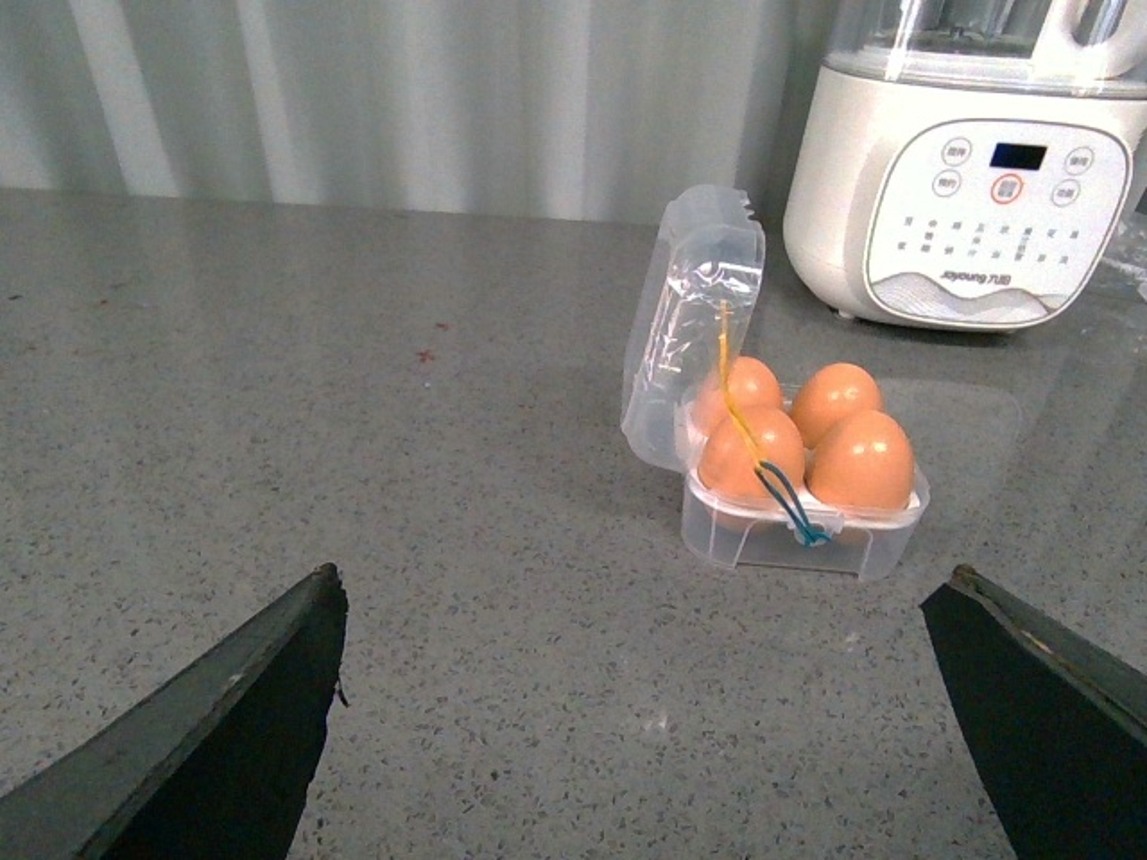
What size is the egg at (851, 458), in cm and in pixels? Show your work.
Real size ≈ 3.8 cm
Opposite edges: (812, 455), (912, 463)
Size in pixels = √((912 - 812)² + (463 - 455)²) = 100 px
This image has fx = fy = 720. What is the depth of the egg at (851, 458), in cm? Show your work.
Distance = focal length × real size / size in pixels = 720 × 3.8 / 100 = 27.4 cm
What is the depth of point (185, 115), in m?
0.72
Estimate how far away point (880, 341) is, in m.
0.52
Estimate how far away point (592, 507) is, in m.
0.33
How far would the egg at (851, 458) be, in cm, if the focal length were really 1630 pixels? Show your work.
Distance = focal length × real size / size in pixels = 1630 × 3.8 / 100 = 61.9 cm
